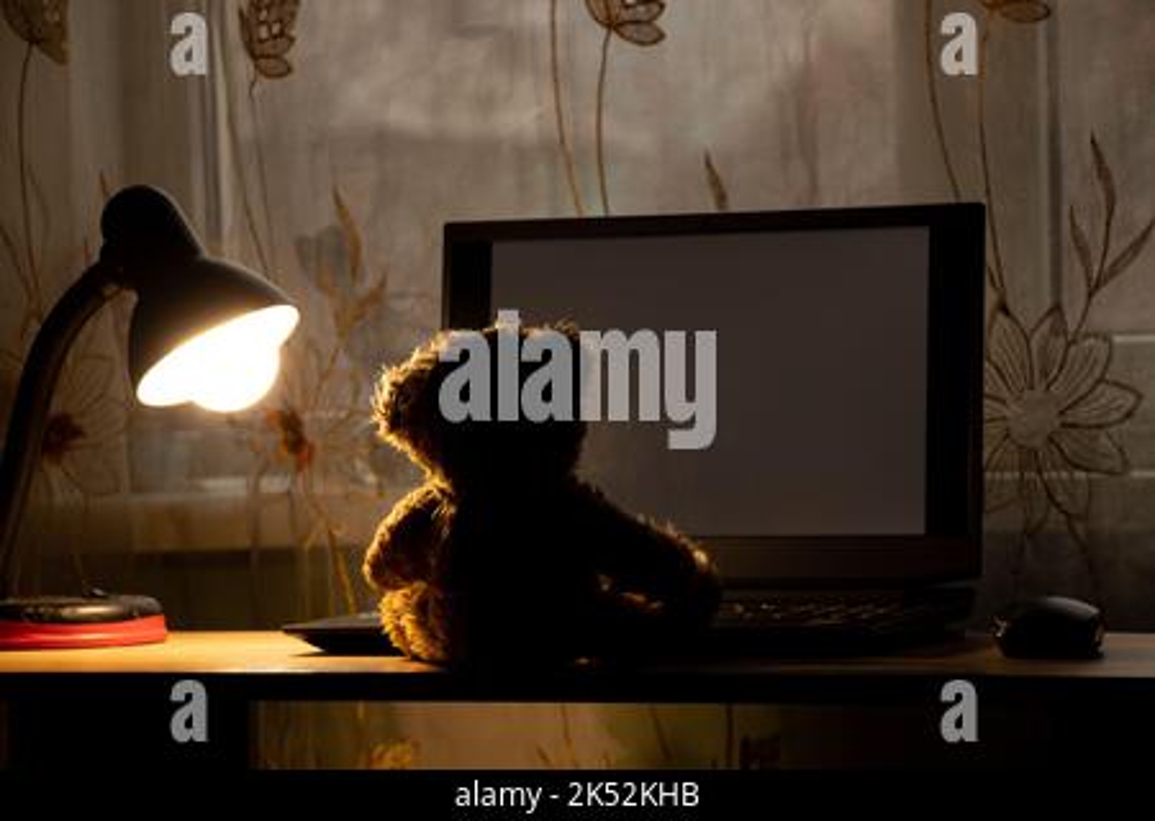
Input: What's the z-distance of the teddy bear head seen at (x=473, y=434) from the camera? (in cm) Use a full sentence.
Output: Seen from the camera, the teddy bear head seen at (x=473, y=434) lies at a depth of 160.9 centimeters.
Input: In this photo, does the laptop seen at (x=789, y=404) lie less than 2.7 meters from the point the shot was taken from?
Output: Yes.
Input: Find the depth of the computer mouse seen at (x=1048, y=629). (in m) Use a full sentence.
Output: The camera is separated from the computer mouse seen at (x=1048, y=629) by 1.644 meters.
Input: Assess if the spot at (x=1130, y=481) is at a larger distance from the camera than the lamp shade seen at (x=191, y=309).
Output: Yes.
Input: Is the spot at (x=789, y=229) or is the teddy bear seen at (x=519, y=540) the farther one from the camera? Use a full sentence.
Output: Between the spot at (x=789, y=229) and the teddy bear seen at (x=519, y=540), the greater distance from the camera belongs to the spot at (x=789, y=229).
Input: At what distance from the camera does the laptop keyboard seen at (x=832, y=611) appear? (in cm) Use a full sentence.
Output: The distance from the camera to the laptop keyboard seen at (x=832, y=611) is 171.1 centimeters.
